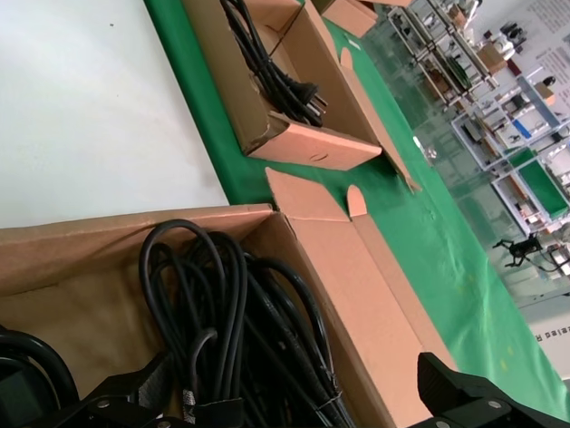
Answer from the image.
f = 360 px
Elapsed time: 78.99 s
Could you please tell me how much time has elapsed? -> The elapsed time is 78.99 s.
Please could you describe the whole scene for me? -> Cardboard boxes holding coiled black cables sit on a surface with a green covering, next to a white area on the left. Dark gripper parts show along the bottom edge. In the background on the right there are shelves and racks with assorted items on them, and the view is tilted.
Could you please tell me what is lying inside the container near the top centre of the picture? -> A bundled black power cable
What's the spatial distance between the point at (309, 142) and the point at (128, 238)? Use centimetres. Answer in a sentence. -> They're about 19.8 centimetres apart.
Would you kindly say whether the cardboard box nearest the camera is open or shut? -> The nearest cardboard box is open.
